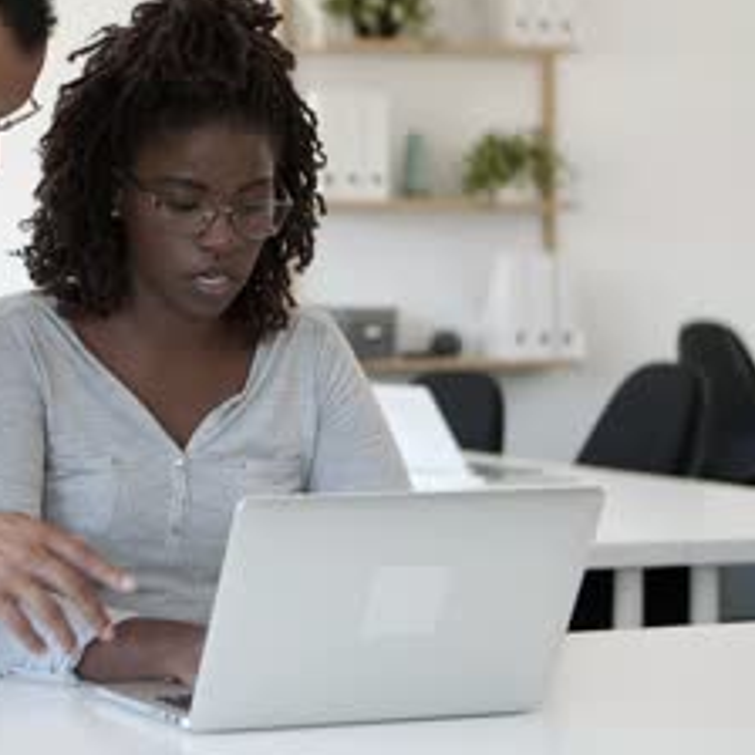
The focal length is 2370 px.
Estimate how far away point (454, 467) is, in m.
3.87
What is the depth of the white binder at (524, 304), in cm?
625.0
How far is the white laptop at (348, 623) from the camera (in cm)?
175.1
